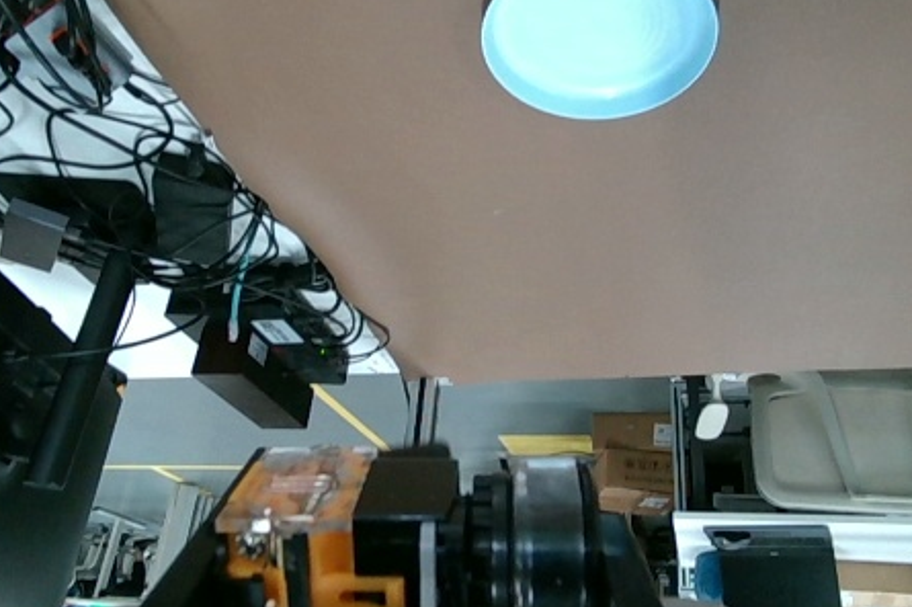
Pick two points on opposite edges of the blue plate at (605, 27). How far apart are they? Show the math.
Real span ≈ 18.6 cm
Edges: (482, 29), (718, 29)
Span in the image = 718 − 482 = 236 px
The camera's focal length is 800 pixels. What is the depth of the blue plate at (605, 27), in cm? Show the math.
Distance from the camera = focal length × real span ÷ span in the image = 800 × 18.6 ÷ 236 = 63.1 cm
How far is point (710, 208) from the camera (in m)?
0.85
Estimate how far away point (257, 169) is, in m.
0.85
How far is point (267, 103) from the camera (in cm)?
76.2
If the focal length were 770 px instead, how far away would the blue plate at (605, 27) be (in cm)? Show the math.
Distance from the camera = focal length × real span ÷ span in the image = 770 × 18.6 ÷ 236 = 60.7 cm
